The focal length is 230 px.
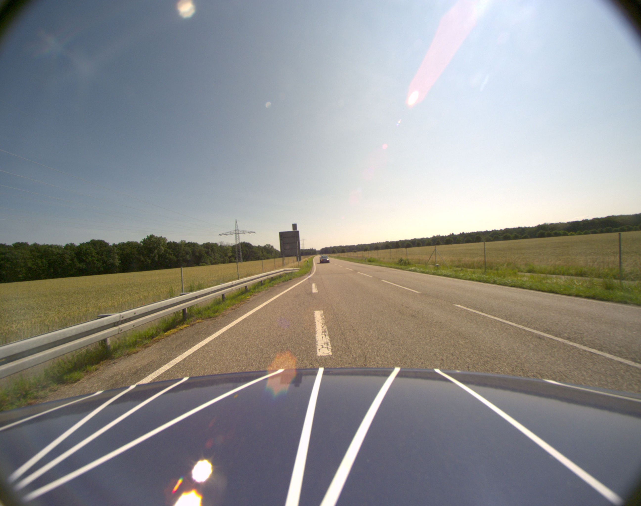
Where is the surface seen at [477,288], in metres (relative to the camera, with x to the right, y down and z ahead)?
(7.44, 1.56, 10.76)

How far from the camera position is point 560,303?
7.33 metres

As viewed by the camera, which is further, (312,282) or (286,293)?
(312,282)

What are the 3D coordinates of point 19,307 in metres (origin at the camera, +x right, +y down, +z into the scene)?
(-22.79, 3.93, 16.95)

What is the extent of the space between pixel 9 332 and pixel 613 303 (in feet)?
64.6

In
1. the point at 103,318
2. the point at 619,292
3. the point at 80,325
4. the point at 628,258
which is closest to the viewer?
the point at 619,292

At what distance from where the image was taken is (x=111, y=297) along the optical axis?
1811cm

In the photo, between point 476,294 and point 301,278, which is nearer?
point 476,294

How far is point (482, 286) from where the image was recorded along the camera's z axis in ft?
34.6

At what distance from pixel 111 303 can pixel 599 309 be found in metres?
21.1

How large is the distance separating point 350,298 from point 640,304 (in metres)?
8.34

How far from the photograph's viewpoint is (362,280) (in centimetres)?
1553

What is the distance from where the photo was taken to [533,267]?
1601 centimetres

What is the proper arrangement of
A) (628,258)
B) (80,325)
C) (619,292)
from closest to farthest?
1. (619,292)
2. (80,325)
3. (628,258)

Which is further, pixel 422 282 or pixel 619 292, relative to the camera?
pixel 422 282

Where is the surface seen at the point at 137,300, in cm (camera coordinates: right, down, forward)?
(-1050, 257, 1280)

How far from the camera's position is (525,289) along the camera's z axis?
354 inches

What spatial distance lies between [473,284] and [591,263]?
974 cm

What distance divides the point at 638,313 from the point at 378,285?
8.70m

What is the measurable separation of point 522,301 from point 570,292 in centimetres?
240

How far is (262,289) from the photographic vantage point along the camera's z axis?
1097 cm

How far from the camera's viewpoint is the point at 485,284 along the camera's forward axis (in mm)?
10893

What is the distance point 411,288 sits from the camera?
11.3 metres
